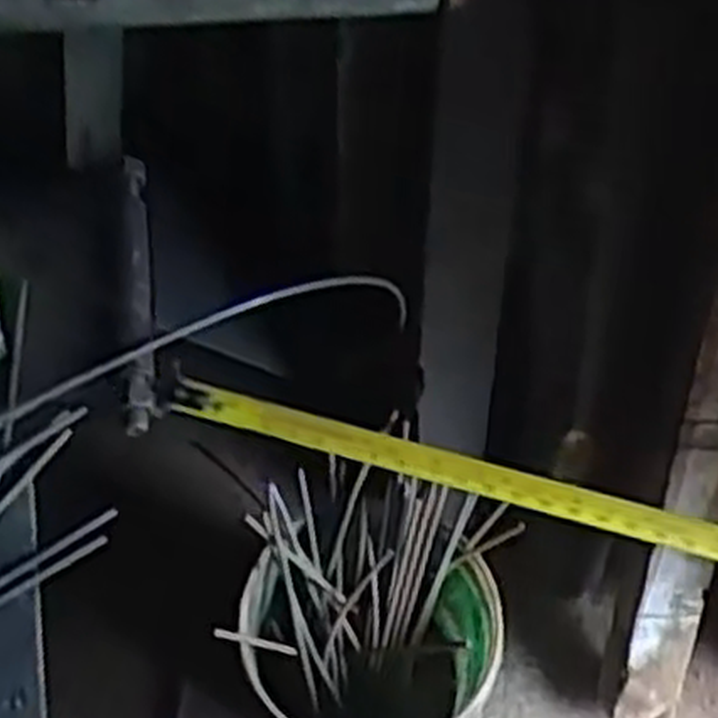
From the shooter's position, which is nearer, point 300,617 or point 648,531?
point 648,531

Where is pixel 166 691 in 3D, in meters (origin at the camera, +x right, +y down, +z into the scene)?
(-0.170, 0.294, 1.027)

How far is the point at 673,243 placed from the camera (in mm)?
825

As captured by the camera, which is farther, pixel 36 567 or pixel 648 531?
pixel 36 567

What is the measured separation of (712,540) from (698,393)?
17.92 inches

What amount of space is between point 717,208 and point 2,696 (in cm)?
54.9

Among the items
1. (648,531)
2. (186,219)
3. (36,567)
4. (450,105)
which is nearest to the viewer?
(648,531)

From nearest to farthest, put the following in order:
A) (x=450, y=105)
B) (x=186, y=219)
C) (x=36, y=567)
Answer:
(x=36, y=567) → (x=450, y=105) → (x=186, y=219)

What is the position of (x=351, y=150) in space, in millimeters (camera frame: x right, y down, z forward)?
(-6, -157, 889)

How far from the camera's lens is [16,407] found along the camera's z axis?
71.2 centimetres

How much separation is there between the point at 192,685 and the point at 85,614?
11.1 centimetres

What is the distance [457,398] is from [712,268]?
8.50 inches

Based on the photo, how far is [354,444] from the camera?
1.343 ft

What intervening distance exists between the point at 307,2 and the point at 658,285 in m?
0.391

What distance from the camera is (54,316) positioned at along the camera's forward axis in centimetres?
74.1

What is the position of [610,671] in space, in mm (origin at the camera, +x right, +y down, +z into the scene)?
(224, 278, 1032)

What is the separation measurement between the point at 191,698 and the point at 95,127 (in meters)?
0.488

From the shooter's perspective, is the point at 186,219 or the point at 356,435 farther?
the point at 186,219

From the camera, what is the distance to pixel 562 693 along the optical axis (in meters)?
1.026

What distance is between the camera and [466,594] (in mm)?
956

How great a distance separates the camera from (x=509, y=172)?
2.609 feet

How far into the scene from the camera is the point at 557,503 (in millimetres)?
398

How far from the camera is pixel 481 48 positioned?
741mm
